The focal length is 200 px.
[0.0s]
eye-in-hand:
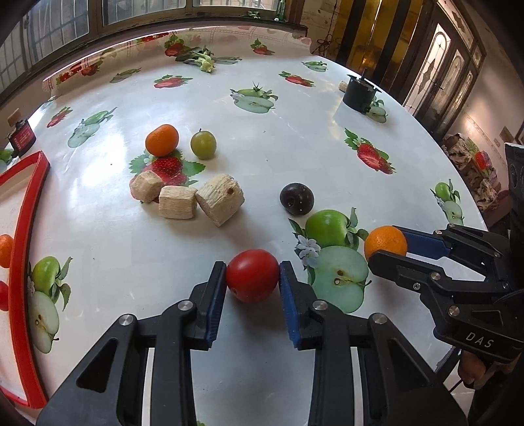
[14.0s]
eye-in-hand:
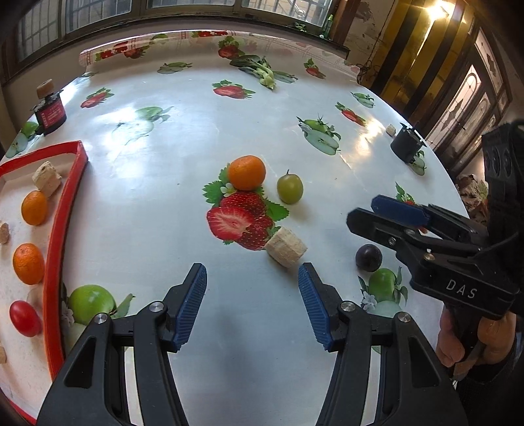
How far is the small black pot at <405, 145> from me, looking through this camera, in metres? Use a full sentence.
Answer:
The small black pot at <405, 145> is at a depth of 0.299m.
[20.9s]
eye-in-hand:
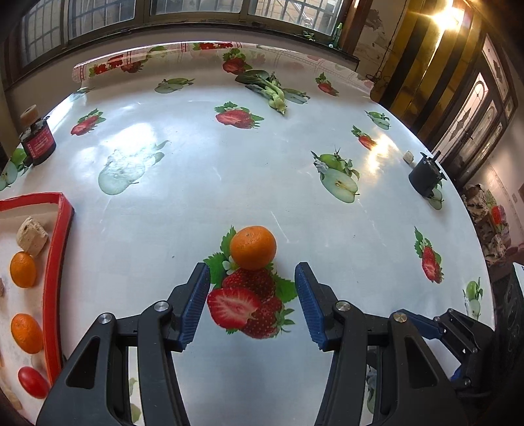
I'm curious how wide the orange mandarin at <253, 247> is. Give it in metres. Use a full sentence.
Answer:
The orange mandarin at <253, 247> measures 0.035m across.
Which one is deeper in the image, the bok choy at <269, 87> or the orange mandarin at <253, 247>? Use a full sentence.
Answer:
Given the orange mandarin at <253, 247> and the bok choy at <269, 87>, the farther one from the lens is the bok choy.
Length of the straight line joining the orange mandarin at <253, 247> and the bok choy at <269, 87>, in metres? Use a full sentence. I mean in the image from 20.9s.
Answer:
The bok choy at <269, 87> lies at a distance from the orange mandarin at <253, 247> of about 0.341m.
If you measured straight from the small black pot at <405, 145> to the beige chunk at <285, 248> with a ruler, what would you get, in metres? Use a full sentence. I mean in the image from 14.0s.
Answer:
The vector from the small black pot at <405, 145> to the beige chunk at <285, 248> has a length of 0.363m.
